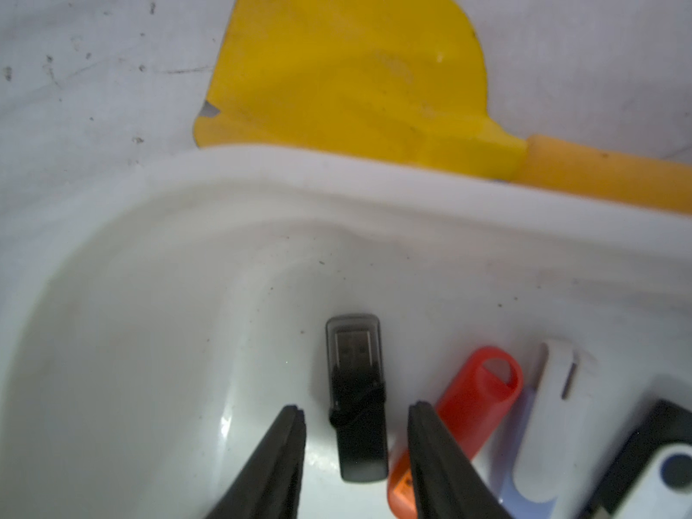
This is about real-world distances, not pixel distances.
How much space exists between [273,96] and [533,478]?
147 mm

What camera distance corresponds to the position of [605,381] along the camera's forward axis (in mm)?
97

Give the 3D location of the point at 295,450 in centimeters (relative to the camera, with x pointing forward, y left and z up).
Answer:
(8.4, 1.4, -5.1)

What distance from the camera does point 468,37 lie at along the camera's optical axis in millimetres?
97

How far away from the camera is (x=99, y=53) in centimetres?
11.8

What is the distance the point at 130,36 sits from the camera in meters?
0.116

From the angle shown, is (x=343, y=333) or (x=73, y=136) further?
(x=73, y=136)

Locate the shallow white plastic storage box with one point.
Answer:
[392, 179]

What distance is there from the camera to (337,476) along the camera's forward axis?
0.110 m

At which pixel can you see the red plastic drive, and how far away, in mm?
(478, 390), 94 mm

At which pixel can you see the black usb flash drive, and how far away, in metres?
(357, 382), 0.100 metres

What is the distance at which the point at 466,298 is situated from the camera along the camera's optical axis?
0.101 meters

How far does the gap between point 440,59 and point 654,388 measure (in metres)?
0.124

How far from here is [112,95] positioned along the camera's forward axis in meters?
0.118

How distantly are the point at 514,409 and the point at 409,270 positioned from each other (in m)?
0.056

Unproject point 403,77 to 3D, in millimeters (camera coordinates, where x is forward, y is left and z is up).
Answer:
(97, -19, 57)

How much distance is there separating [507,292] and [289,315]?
0.254ft

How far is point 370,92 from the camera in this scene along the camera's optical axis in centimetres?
9.8

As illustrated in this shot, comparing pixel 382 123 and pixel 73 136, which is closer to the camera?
pixel 382 123
